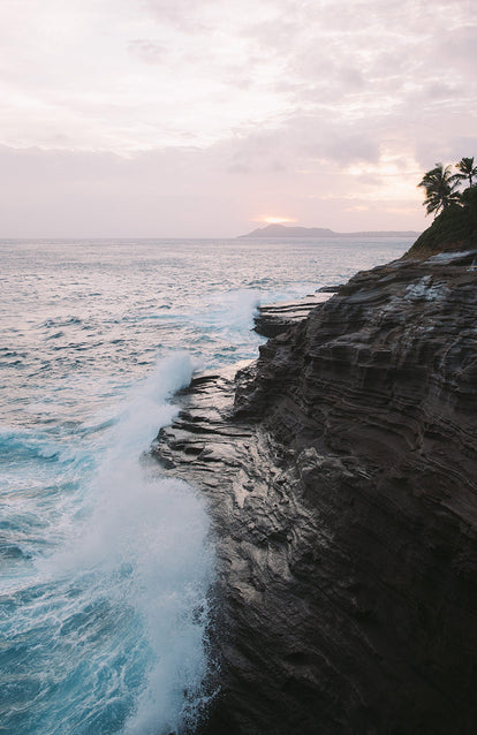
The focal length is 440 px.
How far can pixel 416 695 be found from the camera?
6.00 metres

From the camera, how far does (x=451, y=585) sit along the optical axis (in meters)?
6.28

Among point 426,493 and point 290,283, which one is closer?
point 426,493

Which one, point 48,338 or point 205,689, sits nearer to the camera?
point 205,689

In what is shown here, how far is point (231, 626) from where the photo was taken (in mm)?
7723

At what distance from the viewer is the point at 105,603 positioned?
9.11 m

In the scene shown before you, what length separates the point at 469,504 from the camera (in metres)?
6.44

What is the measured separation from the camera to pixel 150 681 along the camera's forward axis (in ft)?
24.5

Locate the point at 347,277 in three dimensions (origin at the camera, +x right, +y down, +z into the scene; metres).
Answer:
(16.67, -13.85, 66.88)

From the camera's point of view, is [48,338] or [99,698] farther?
[48,338]

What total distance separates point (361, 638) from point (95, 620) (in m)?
5.30

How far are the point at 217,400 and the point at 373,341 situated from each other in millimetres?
7601

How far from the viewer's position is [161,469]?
42.4 feet

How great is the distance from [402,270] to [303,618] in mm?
10485

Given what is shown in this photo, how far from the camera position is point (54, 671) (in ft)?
26.0

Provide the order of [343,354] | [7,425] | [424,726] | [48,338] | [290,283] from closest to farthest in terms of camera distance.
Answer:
[424,726] → [343,354] → [7,425] → [48,338] → [290,283]

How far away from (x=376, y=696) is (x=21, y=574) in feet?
26.3

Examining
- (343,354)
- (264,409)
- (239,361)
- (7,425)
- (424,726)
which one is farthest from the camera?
(239,361)

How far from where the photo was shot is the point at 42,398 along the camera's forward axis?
21.0 m

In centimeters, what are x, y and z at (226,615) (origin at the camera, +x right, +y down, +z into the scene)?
(-22, 451, 793)

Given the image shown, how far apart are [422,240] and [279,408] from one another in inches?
1372

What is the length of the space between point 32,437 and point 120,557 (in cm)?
853

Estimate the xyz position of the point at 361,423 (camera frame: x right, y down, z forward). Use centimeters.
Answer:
(265, 120, 941)
